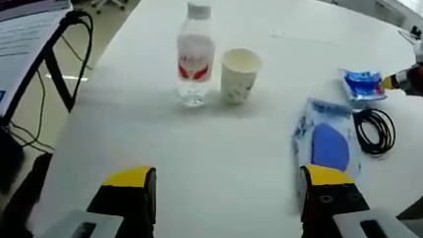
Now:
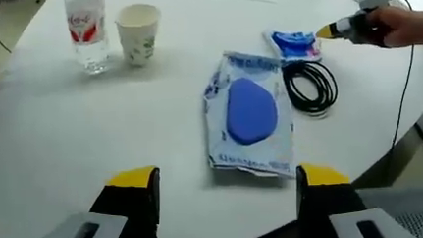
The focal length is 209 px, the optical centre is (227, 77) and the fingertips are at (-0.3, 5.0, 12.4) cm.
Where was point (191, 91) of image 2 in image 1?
[283, 133]
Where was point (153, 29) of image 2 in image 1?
[255, 75]
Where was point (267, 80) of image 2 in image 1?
[342, 124]
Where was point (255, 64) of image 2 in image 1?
[333, 110]
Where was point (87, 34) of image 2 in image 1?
[198, 73]
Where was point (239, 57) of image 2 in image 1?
[321, 104]
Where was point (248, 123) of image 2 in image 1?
[328, 163]
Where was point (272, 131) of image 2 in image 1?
[344, 170]
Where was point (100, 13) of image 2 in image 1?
[212, 55]
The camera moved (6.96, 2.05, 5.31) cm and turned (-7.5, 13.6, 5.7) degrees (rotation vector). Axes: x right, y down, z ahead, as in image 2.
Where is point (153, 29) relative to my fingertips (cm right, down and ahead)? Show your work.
Same point in image 1: (255, 75)
Lens distortion: too large to triangulate
Estimated depth ≈ 28.2 cm
Right of the camera ≈ -10.7 cm
Down from the camera ≈ -6.9 cm
From the fingertips = (right, down, depth) - fingertips = (-10.7, -6.9, 28.2) - (-0.3, 5.0, 12.4) = (-10.4, -11.9, 15.8) cm
If I closed now, would that point be between the fingertips? no
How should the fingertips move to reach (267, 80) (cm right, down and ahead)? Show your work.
Same point in image 1: (342, 124)
Lens distortion: too large to triangulate
Estimated depth ≈ 34.5 cm
Right of the camera = (x - centre x) × depth / focal length = (267 - 227) × 34.5 / 209 = 6.6 cm
Down from the camera = (y - centre y) × depth / focal length = (80 - 77) × 34.5 / 209 = 0.5 cm
From the fingertips = (right, down, depth) - fingertips = (6.6, 0.5, 34.5) - (-0.3, 5.0, 12.4) = (6.9, -4.5, 22.1) cm
If I closed now, would that point be between the fingertips? no
